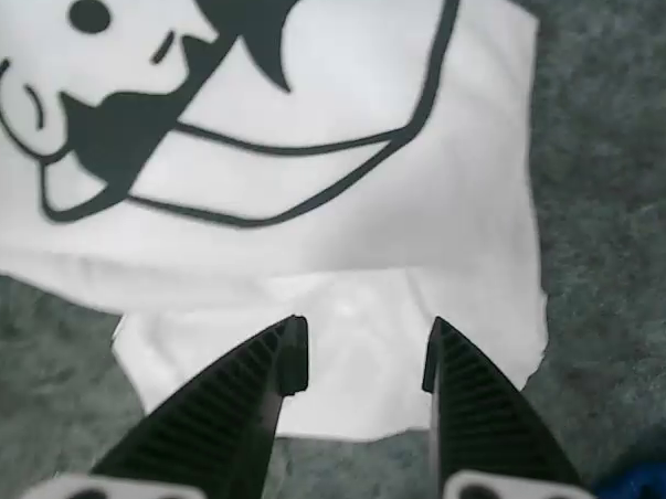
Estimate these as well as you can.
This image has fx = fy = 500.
1. Find the real distance, not the image one, between point (633, 121) and point (345, 497).
7.4 inches or so.
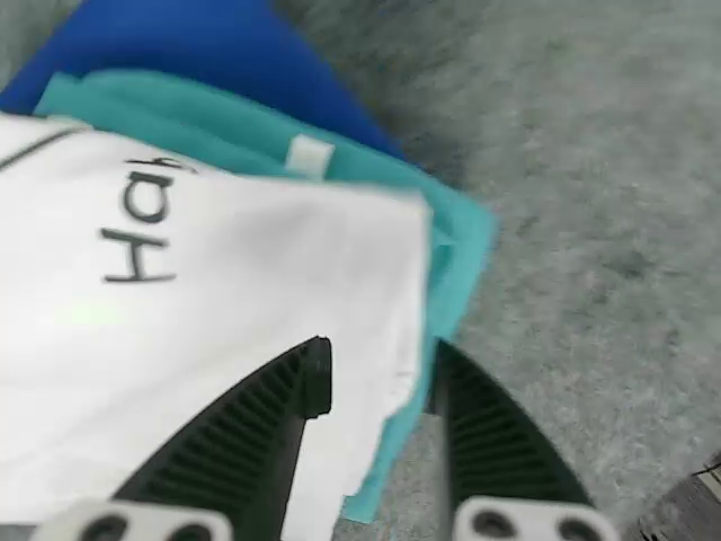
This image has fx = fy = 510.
2. Find the real distance, not the image one, between point (46, 145) and point (121, 331).
2.1 inches or so.
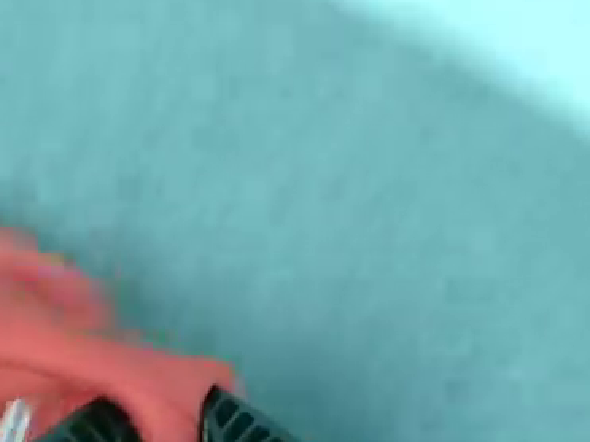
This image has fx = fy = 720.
3. Find the real distance, not the image one, between point (61, 228) and point (514, 182).
10.7 inches or so.
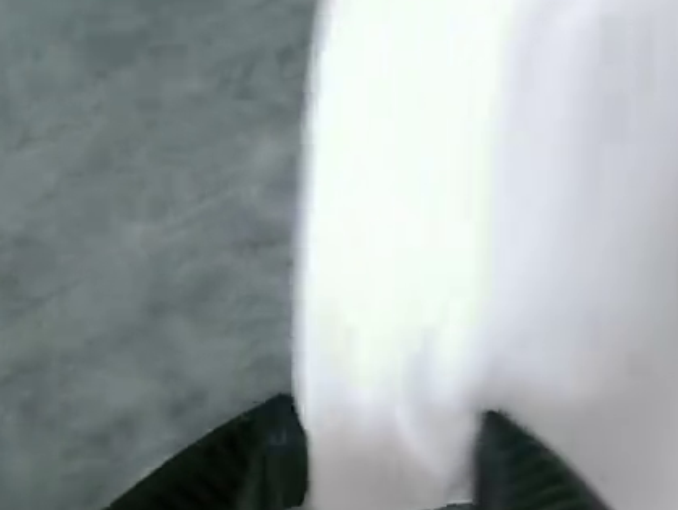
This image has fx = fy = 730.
4. Find the real distance, not the image one, between point (114, 201) and point (298, 140).
1.1 inches or so.
